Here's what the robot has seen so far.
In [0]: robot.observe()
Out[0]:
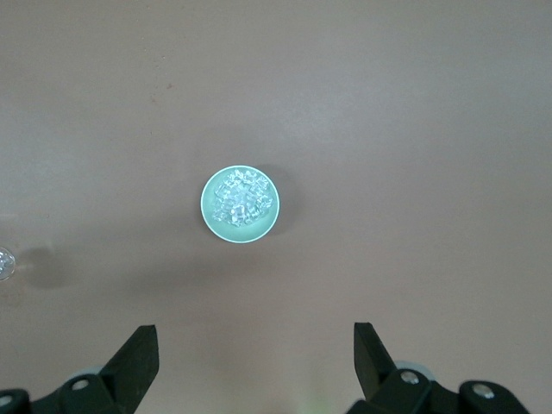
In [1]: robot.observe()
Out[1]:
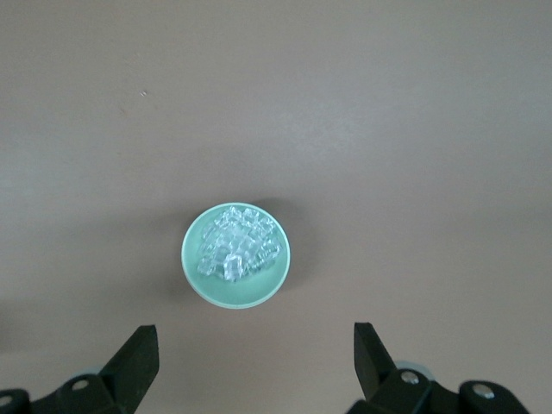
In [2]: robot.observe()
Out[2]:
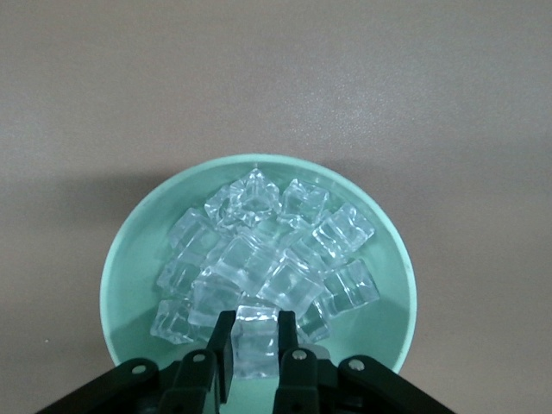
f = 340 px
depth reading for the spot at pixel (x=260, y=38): 173 mm
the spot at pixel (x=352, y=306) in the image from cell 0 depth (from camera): 658 mm
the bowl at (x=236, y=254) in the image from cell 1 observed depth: 437 mm
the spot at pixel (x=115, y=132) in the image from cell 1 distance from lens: 444 mm
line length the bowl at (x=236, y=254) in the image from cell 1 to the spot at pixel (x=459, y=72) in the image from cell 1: 380 mm
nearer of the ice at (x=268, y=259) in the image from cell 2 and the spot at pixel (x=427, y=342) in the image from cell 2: The ice at (x=268, y=259) in the image from cell 2
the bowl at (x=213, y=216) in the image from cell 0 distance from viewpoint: 592 mm
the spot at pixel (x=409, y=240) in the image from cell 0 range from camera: 638 mm
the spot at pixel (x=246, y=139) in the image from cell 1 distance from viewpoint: 447 mm
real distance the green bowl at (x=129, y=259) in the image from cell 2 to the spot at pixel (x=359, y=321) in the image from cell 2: 112 mm
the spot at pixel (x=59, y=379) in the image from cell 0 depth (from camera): 676 mm
